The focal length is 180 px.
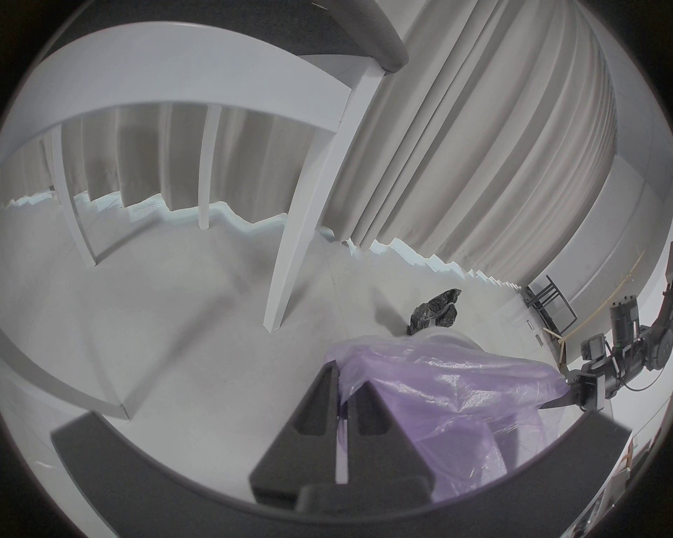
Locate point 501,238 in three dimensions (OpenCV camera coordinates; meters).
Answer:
(1.045, -0.200, 0.885)

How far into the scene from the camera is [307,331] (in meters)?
0.383

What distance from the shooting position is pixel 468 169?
1.874 ft

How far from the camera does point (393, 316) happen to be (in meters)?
0.523

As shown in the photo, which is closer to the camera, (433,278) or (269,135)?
(269,135)

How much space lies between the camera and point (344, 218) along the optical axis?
23.50 inches

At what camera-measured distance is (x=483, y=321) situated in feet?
2.468

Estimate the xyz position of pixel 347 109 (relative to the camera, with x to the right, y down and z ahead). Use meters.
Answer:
(0.009, -0.127, 0.115)

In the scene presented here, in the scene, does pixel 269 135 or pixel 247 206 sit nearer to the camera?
pixel 269 135

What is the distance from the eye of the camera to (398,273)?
0.709 meters

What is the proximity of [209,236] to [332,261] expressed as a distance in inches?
15.03

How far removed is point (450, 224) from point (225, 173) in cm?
89.6

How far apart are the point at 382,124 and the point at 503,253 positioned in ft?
4.324

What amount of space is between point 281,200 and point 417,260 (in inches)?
26.65

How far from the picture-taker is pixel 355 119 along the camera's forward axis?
12.6cm

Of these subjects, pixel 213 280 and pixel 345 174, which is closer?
pixel 213 280

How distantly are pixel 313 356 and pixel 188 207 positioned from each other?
1.816 ft

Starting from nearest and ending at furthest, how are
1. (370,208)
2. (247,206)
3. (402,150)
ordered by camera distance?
(402,150) → (247,206) → (370,208)

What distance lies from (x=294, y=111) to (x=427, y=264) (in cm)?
96.3

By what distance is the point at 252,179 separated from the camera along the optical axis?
0.446 meters

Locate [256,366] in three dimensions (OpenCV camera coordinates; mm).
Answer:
(-143, 174, 288)

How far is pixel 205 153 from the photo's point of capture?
317 mm

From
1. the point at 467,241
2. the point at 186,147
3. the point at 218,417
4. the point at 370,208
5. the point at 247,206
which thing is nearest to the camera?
the point at 218,417
